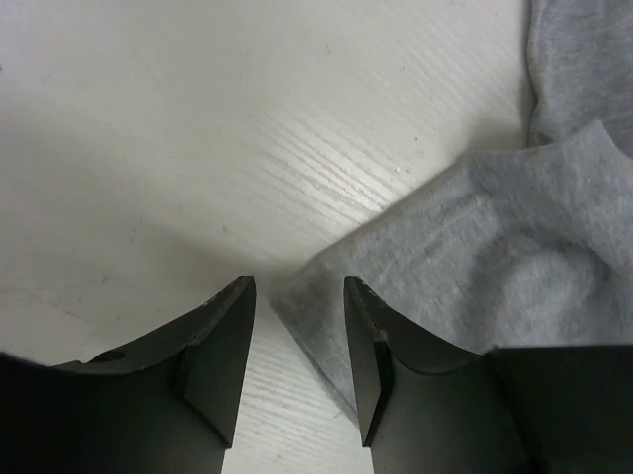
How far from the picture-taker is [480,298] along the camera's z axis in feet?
0.62

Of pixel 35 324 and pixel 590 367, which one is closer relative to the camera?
pixel 590 367

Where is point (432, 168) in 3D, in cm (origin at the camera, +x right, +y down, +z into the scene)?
(5.4, -3.3, 16.9)

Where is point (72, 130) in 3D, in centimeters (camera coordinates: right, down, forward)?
(-7.9, -3.8, 12.8)

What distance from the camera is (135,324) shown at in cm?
14.5

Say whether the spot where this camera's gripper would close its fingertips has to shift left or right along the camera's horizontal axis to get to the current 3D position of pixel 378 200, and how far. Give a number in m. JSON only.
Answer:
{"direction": "right", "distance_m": 0.034}

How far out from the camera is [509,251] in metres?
0.19

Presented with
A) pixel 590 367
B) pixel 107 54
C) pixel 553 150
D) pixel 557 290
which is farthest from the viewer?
pixel 557 290

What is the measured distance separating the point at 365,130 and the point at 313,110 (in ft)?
0.08

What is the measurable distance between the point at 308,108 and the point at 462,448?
0.13 m

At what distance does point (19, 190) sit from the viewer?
12.7cm

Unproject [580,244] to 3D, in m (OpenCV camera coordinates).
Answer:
(0.119, 0.001, 0.168)

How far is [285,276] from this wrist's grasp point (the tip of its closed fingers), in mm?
11

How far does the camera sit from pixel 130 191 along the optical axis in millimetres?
136

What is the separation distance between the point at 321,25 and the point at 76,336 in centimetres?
14.8

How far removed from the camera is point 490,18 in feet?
0.54

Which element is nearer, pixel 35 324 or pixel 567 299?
pixel 35 324

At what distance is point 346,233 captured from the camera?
0.535 feet

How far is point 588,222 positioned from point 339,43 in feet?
0.40

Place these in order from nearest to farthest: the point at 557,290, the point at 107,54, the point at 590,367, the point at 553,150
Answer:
the point at 590,367 → the point at 107,54 → the point at 553,150 → the point at 557,290

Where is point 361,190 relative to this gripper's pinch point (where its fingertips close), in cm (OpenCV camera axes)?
(2.7, -3.9, 1.2)

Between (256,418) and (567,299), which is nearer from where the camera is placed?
(256,418)

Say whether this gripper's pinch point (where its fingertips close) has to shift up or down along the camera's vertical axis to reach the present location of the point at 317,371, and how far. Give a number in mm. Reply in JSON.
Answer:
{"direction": "down", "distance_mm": 41}

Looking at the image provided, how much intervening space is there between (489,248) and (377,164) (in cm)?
7.2

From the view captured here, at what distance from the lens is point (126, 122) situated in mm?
132

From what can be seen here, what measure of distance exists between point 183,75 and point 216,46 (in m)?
0.02

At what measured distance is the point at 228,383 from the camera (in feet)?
0.39
